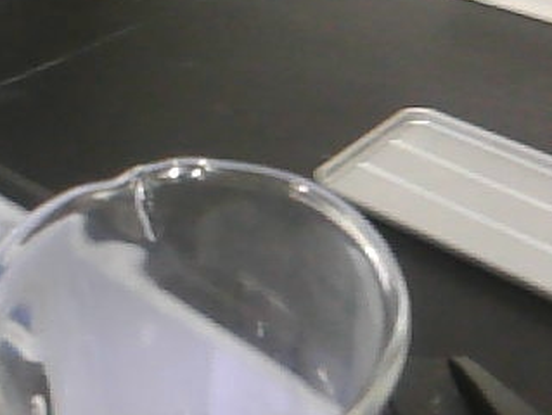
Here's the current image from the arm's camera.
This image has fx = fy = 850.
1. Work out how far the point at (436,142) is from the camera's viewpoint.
25.2 inches
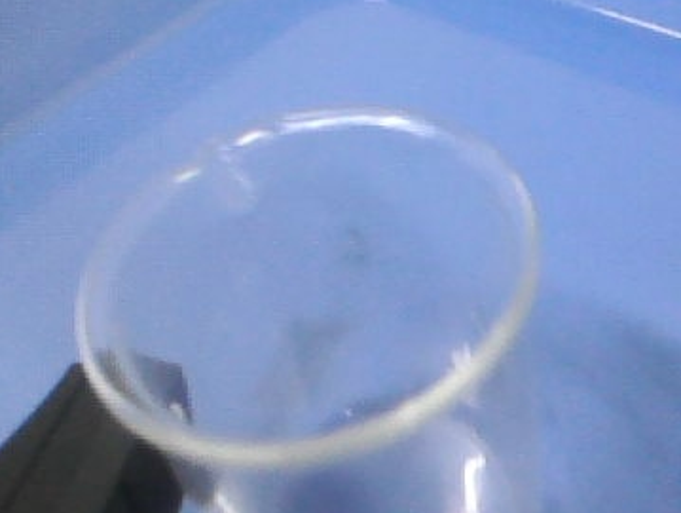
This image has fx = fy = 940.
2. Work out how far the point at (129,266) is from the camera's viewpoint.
4.8 inches
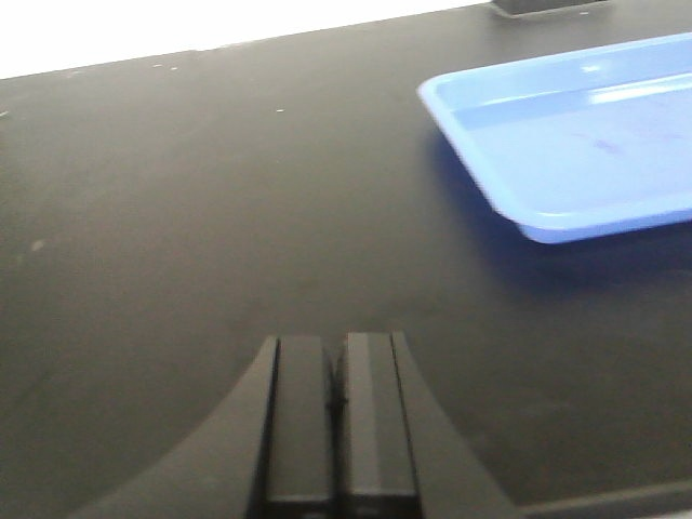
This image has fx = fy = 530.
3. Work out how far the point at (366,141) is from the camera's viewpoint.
19.0 inches
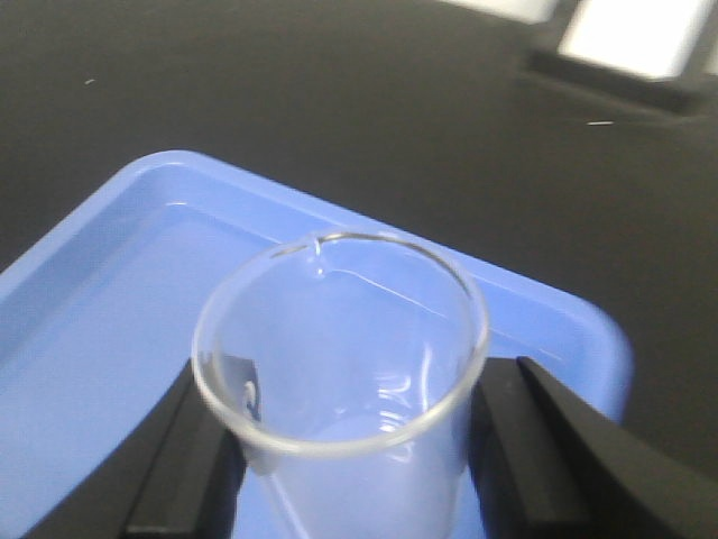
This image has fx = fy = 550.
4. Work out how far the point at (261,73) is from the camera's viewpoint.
19.7 inches
